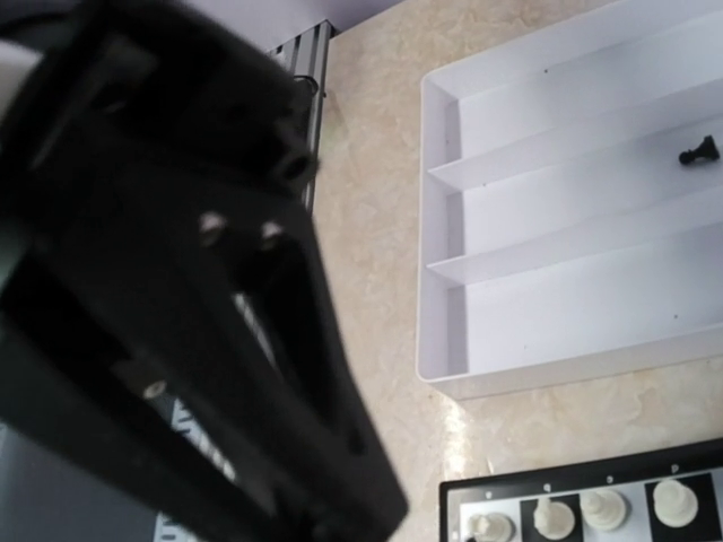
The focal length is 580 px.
### Check: the spot at (432, 108) nearer than 100 centimetres to camera? (Y/N)
Y.

### Tell me whether the spot at (690, 487) is closer to the camera than the spot at (533, 28). (Y/N)
Y.

### Tell me the distance from the viewpoint to the spot at (350, 330). (Unit: cm) A rough figure will do. Tell me briefly.
42 centimetres or so.

